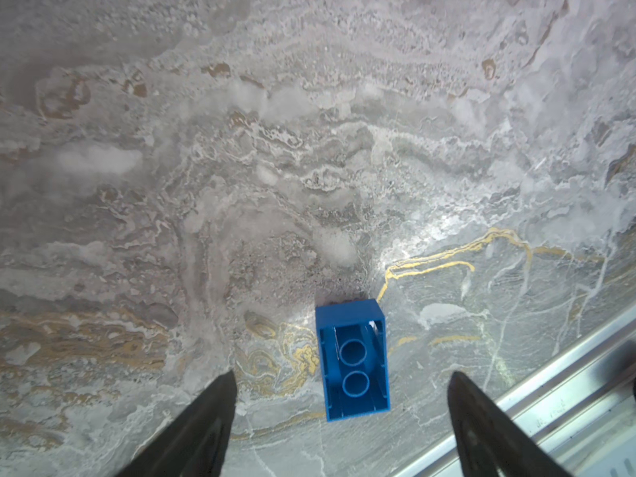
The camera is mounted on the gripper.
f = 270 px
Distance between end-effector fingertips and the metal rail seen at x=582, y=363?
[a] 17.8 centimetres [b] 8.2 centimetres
[a] 17.8 centimetres
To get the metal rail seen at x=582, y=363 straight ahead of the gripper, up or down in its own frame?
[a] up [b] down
[b] down
